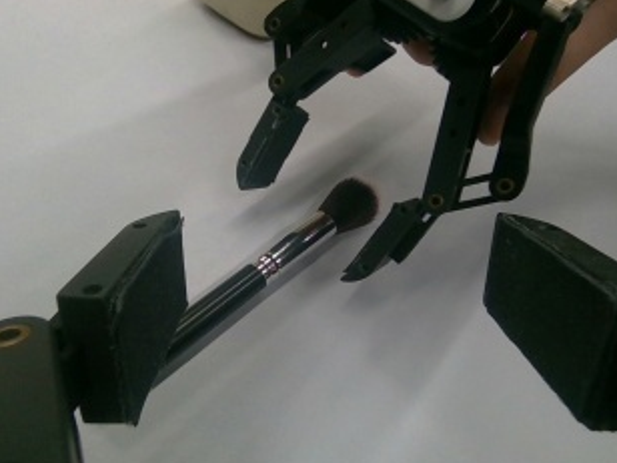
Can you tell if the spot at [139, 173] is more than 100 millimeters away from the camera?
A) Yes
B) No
A
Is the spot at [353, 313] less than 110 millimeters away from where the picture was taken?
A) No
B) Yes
A
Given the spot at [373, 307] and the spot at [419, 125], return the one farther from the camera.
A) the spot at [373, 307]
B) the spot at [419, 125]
B
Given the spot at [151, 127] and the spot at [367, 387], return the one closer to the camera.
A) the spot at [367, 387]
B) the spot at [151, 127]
A
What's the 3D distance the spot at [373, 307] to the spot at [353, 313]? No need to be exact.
11 millimeters.
